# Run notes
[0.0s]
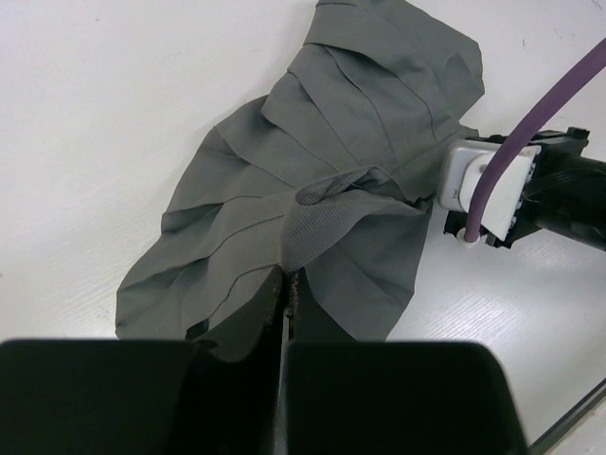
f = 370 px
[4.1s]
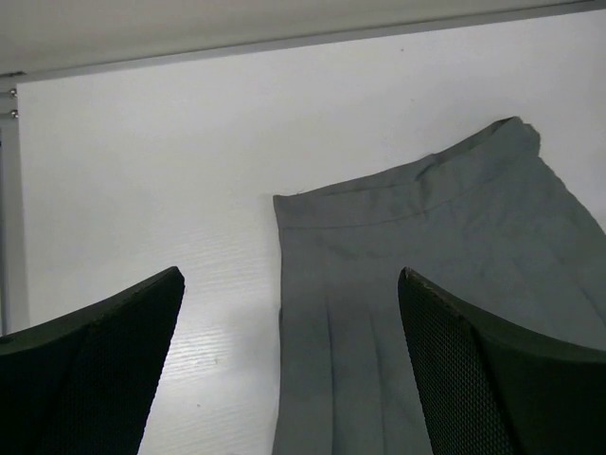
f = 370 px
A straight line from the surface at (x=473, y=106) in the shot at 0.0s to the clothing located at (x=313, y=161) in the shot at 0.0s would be 20 cm long.
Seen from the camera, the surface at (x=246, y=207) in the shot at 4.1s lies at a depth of 43 cm.
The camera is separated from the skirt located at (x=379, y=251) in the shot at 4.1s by 43 cm.
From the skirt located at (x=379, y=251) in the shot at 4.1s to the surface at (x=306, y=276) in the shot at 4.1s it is 9 cm.
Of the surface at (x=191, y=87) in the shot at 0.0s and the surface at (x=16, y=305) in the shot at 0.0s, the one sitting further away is the surface at (x=191, y=87) in the shot at 0.0s.
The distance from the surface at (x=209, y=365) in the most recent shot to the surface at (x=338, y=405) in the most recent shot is 14 cm.
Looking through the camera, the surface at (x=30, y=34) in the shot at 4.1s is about 42 cm away.
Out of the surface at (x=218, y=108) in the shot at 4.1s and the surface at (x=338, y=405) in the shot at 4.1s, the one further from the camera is the surface at (x=218, y=108) in the shot at 4.1s.
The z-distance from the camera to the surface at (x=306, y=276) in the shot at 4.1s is 41 cm.
